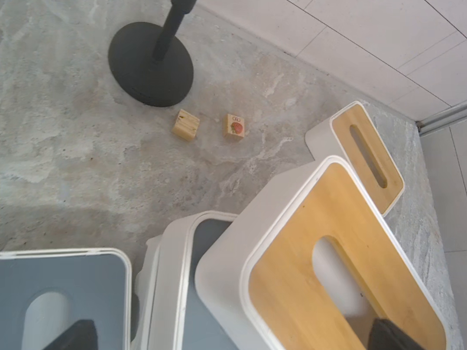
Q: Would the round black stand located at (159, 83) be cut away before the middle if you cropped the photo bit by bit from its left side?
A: yes
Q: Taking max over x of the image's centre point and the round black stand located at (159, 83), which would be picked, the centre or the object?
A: the centre
